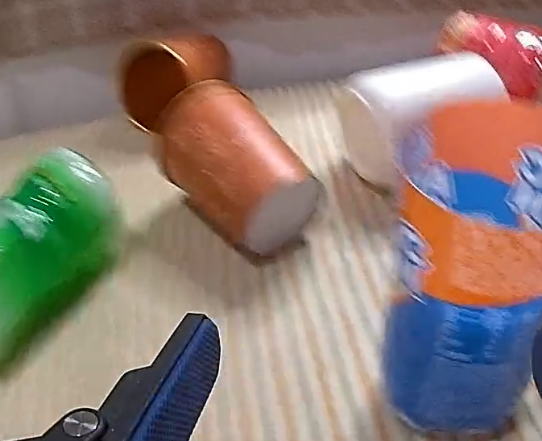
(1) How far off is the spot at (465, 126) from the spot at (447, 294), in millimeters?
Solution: Estimated: 59 mm.
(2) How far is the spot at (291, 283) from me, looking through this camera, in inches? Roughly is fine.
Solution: 10 in from the camera.
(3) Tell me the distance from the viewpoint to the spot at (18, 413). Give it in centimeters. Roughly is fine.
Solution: Roughly 21 cm.
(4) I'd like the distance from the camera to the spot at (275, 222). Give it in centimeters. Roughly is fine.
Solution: Roughly 26 cm from the viewpoint.
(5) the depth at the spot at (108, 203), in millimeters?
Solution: That's 256 mm.
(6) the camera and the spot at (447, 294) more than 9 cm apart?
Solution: Yes
